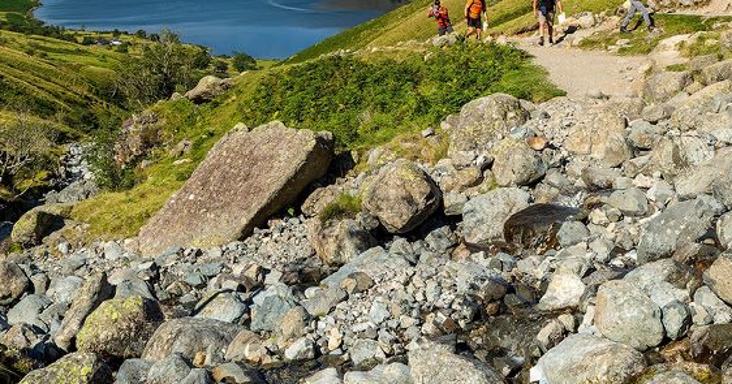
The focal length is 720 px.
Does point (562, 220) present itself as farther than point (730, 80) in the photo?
No

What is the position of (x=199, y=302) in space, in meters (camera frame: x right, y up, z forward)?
(-5.45, -3.55, 24.28)

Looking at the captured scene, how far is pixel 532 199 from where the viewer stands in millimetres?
24369

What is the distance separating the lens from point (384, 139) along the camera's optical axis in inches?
1279

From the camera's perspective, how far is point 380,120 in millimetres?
34253

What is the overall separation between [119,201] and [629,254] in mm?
25293

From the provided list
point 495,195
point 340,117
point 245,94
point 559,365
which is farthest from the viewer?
point 245,94

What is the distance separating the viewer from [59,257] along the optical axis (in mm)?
32354

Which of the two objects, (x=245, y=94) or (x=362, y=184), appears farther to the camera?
(x=245, y=94)

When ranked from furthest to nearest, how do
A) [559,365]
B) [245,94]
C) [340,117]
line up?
1. [245,94]
2. [340,117]
3. [559,365]

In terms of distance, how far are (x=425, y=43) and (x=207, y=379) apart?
106 ft

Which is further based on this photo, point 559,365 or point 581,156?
point 581,156

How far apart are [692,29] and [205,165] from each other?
83.9ft

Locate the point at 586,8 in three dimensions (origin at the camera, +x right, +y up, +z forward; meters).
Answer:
(17.19, 14.33, 54.17)

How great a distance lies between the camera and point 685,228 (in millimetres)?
19468

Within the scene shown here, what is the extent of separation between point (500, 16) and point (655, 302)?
60.4 meters

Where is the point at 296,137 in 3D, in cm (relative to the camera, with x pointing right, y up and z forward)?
(-292, 239, 3029)

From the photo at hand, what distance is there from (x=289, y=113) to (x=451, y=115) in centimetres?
1003

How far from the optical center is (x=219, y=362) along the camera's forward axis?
1933cm

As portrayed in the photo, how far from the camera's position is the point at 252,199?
2911cm

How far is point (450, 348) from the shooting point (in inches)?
686

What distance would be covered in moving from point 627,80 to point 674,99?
5204mm

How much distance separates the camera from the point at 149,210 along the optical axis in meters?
33.6
